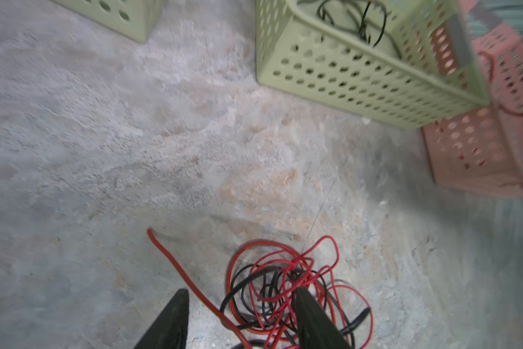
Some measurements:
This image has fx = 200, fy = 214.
How much left-right adjustment before the fingers are lined up with the pink basket @ (477, 143)?
A. 31.0 cm left B. 31.0 cm right
B. 31.0 cm right
Sideways and up-down adjustment to point the claw at the pale green rectangular basket @ (313, 61)?
A. 7.0 cm left, 9.9 cm up B. 7.0 cm left, 9.9 cm down C. 7.0 cm right, 9.9 cm down D. 7.0 cm right, 9.9 cm up
D. 7.0 cm right, 9.9 cm up
In the camera's picture, would you move the gripper up or down to point at the pink basket @ (477, 143)?
A. down B. up
B. up
